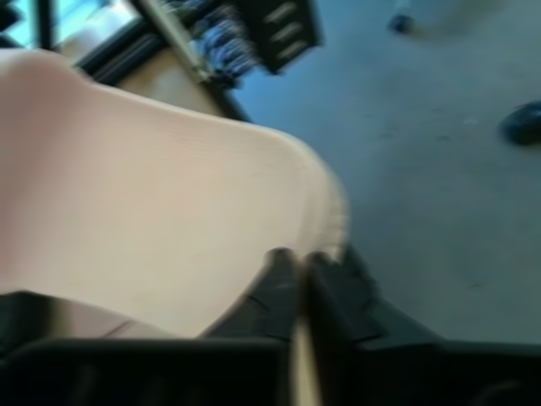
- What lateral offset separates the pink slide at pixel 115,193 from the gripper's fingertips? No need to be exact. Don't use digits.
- Left eighty millimetres
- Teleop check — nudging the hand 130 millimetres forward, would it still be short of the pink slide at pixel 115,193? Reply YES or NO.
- NO
